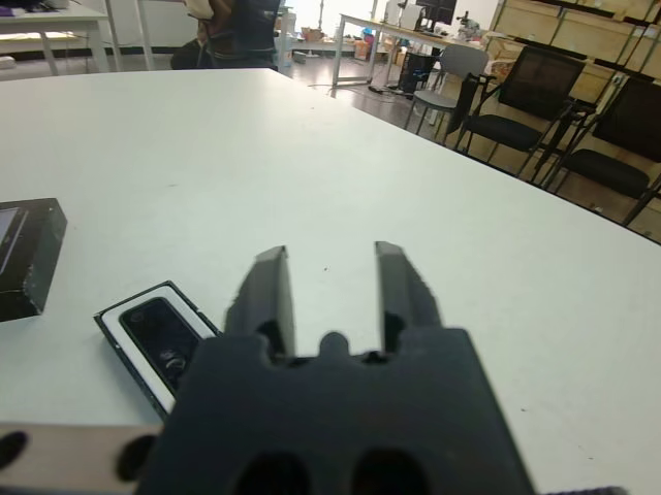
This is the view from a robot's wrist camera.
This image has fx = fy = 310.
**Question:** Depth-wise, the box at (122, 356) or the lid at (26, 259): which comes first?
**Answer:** box

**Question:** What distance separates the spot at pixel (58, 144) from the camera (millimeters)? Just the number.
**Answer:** 361

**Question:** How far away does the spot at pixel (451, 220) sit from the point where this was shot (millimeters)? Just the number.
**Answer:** 386

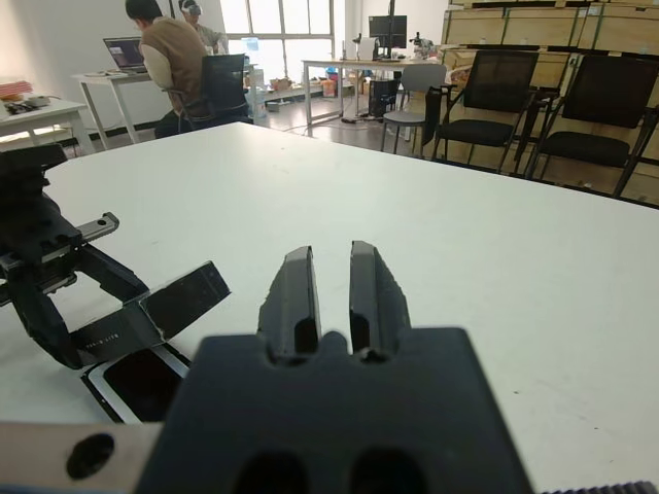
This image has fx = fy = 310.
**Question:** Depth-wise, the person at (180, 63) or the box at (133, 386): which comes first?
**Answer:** box

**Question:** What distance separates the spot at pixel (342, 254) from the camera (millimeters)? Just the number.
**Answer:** 335

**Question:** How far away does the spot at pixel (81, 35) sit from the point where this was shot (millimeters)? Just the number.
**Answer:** 2658

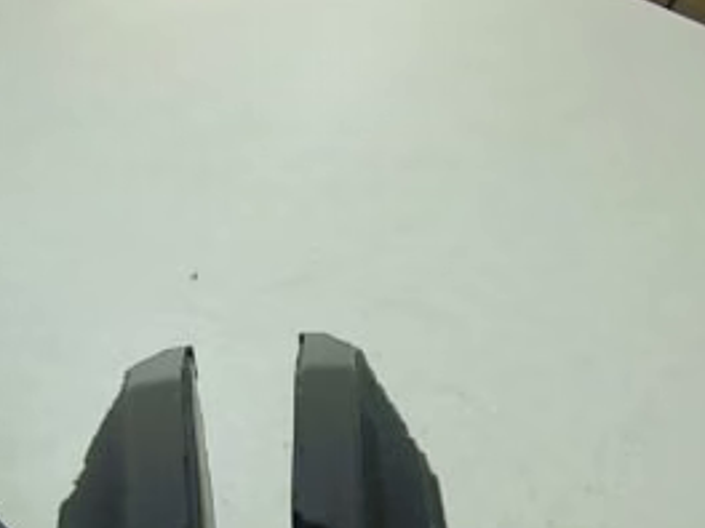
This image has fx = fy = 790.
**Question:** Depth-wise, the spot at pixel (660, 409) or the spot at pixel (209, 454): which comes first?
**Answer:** spot at pixel (209, 454)

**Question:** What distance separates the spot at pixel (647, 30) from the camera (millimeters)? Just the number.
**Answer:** 532

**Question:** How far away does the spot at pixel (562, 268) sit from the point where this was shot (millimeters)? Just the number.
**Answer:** 318

